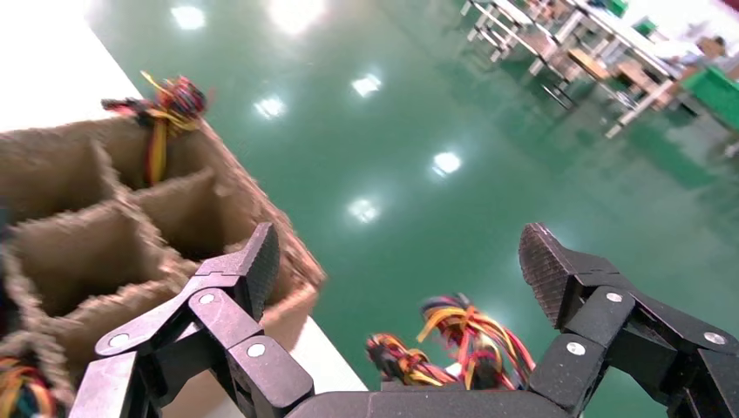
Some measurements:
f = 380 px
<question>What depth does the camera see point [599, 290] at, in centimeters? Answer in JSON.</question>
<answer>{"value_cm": 9.9}</answer>
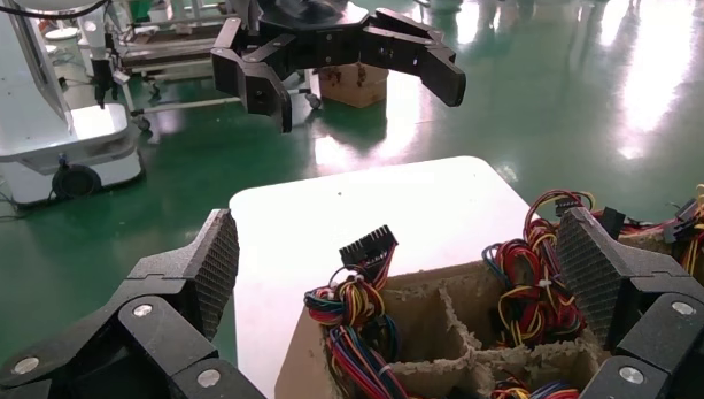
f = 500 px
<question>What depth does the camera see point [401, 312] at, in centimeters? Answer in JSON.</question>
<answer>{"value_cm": 43.0}</answer>
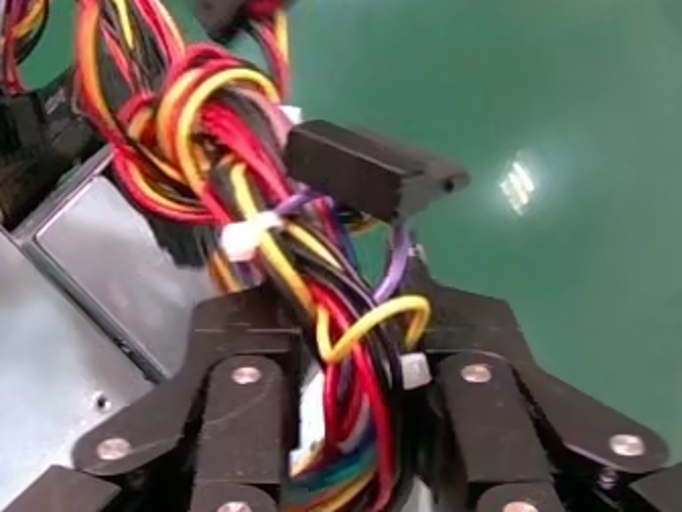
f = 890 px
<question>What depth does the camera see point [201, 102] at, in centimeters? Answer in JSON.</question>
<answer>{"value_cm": 15.5}</answer>
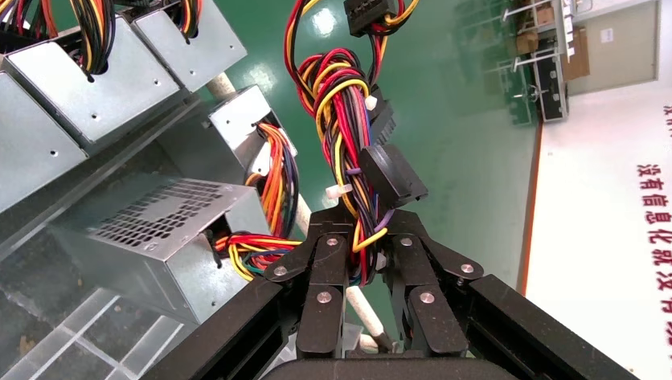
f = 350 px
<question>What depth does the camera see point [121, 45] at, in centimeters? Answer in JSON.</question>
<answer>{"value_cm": 25.2}</answer>
